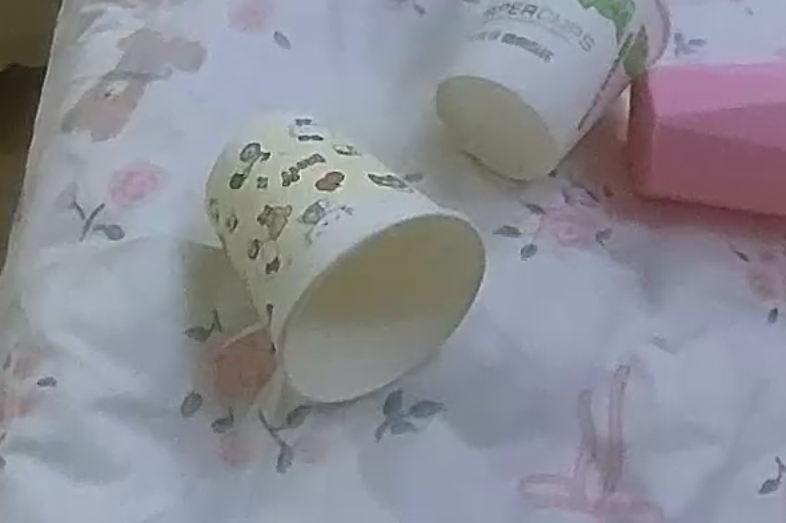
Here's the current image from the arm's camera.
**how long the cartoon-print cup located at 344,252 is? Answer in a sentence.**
The object referred to as the cartoon-print cup located at 344,252 is roughly 89mm long.

